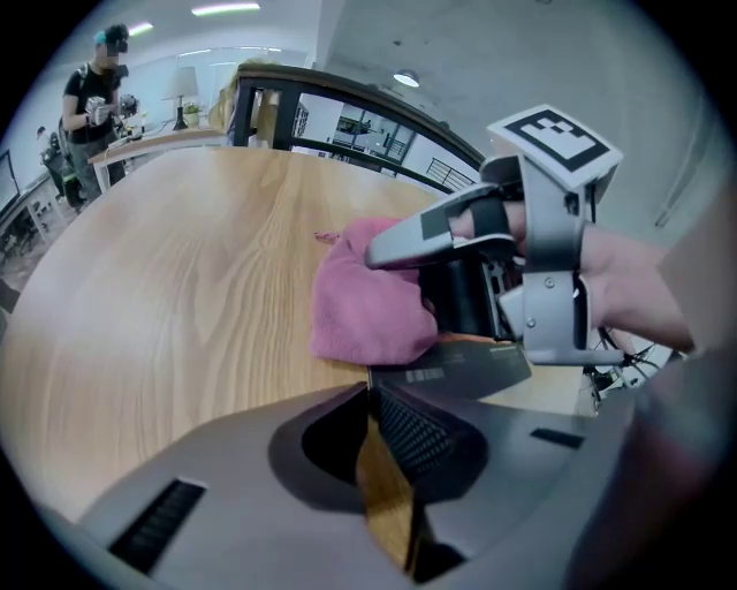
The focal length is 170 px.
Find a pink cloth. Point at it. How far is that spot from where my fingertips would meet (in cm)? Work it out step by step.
Where the fingertips would meet: pixel (379, 375), depth ≈ 11.0 cm
Pink cloth: pixel (370, 316), depth ≈ 11.0 cm
Forward = object depth - fingertip depth = 11.0 - 11.0 = 0.0 cm
Right of the fingertips ≈ -0.6 cm
Down from the fingertips ≈ -4.0 cm
Straight-line distance = √(forward² + right² + down²) = √(0.0² + (-0.6)² + (-4.0)²) = 4.0 cm
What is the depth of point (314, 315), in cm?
11.6
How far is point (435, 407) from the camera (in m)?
0.071
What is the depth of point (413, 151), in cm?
498.1
